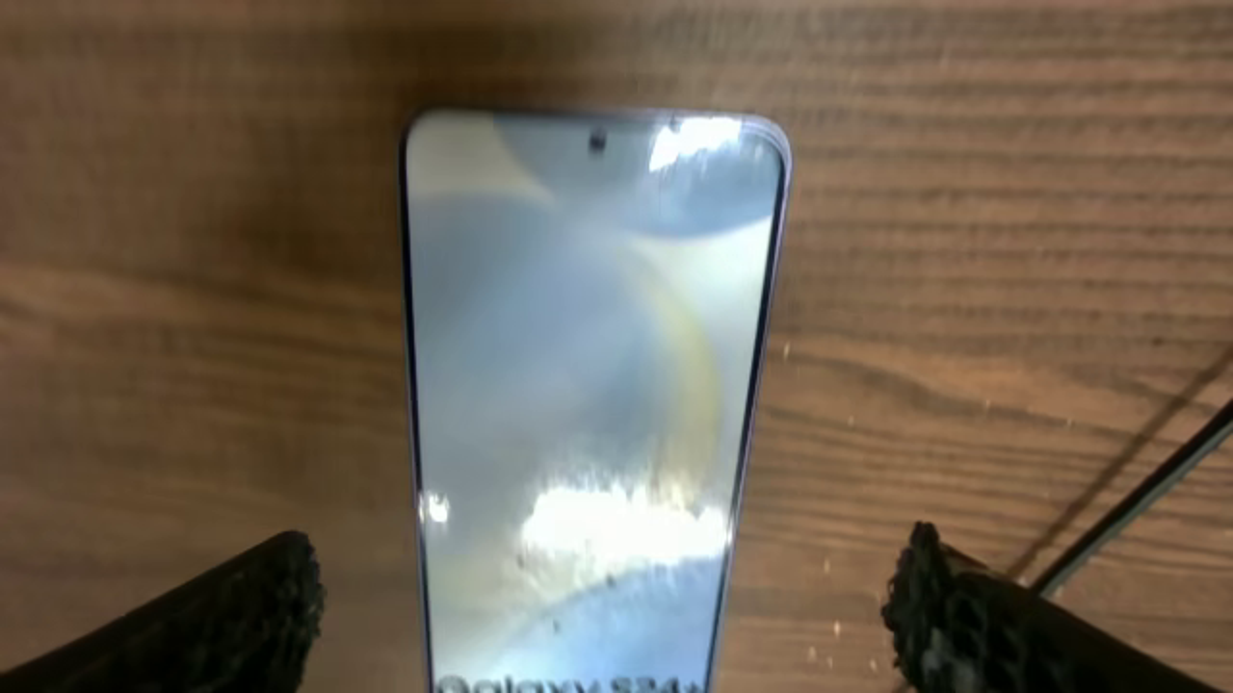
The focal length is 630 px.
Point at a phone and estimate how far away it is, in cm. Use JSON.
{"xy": [592, 222], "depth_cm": 13.1}
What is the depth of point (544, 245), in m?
0.132
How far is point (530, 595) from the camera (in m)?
0.164
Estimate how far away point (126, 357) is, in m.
0.134
